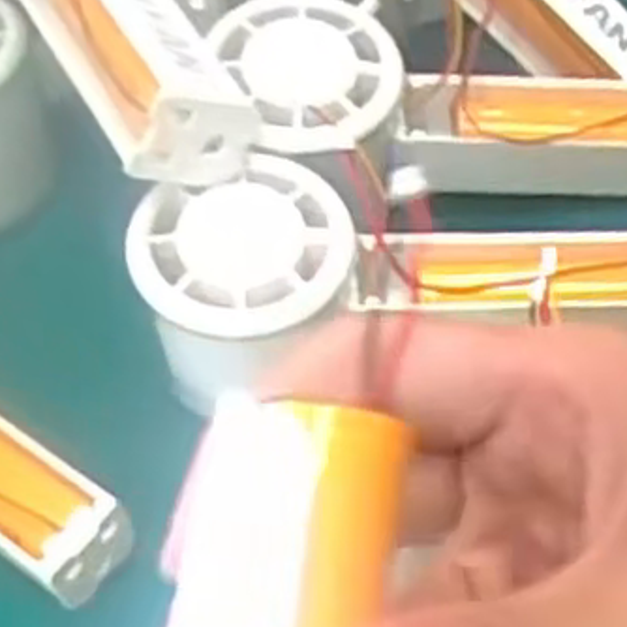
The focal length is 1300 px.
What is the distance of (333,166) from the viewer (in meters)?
0.360

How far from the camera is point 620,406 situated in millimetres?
194

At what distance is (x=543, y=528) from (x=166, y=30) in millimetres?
193

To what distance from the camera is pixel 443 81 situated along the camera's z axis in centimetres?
39.4

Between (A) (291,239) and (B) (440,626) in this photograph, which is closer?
(B) (440,626)

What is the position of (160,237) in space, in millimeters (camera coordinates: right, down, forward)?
(-39, -19, 345)

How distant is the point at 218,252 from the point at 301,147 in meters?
0.042

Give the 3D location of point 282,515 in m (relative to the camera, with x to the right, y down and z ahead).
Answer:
(-0.004, 0.026, 0.165)

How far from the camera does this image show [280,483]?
166 mm

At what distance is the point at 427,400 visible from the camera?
0.193 metres

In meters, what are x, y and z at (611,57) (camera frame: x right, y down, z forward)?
(0.094, -0.081, 0.405)

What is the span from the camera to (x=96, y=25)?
1.139ft

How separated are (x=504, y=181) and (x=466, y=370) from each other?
0.213m

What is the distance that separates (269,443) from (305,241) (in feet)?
0.590

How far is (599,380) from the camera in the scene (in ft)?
0.638

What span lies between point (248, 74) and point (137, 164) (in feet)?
0.181

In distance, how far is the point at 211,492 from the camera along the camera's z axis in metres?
0.171

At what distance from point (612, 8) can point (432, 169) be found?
7.8 centimetres

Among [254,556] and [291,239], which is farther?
[291,239]

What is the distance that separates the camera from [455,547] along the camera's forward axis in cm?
21.2
